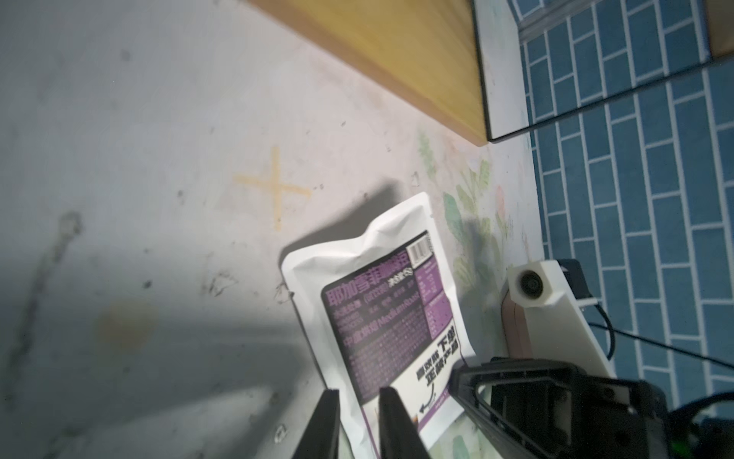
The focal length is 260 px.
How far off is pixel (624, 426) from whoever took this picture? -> 0.142 m.
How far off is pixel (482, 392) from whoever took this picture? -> 0.175 m.
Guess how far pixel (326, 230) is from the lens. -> 0.116 m.
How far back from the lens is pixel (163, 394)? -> 0.070 m.
